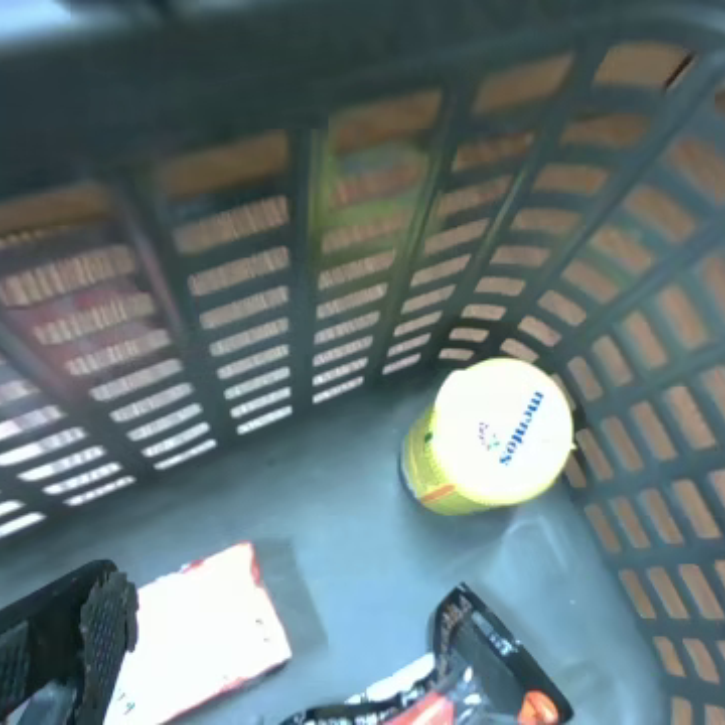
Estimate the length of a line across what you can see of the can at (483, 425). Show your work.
Physical size ≈ 5.5 cm
Opposite edges: (472, 367), (499, 507)
Size in pixels = √((499 - 472)² + (507 - 367)²) = 143 px
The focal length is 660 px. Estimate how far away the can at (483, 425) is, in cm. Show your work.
Depth = focal length × physical size / size in pixels = 660 × 5.5 / 143 = 25.4 cm
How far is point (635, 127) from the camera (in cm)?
18.6
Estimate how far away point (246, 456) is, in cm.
31.2
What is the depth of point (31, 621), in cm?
7.5
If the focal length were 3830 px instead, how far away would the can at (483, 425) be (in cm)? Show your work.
Depth = focal length × physical size / size in pixels = 3830 × 5.5 / 143 = 147.3 cm
